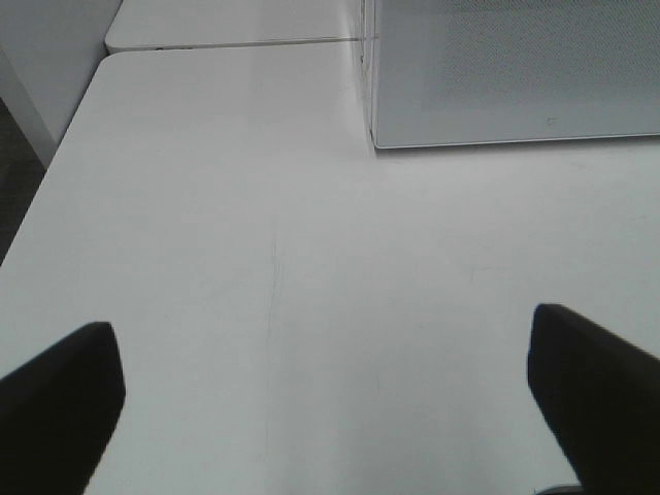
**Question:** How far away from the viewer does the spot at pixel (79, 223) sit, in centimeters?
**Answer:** around 49.3 centimeters

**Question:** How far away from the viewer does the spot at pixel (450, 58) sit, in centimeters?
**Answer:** around 44.8 centimeters

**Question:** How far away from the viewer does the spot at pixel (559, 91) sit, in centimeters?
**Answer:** around 47.7 centimeters

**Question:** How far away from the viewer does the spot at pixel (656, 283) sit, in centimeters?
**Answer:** around 41.7 centimeters

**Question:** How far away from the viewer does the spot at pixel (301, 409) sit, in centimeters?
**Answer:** around 36.3 centimeters

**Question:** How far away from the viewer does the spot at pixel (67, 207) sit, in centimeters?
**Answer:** around 50.8 centimeters

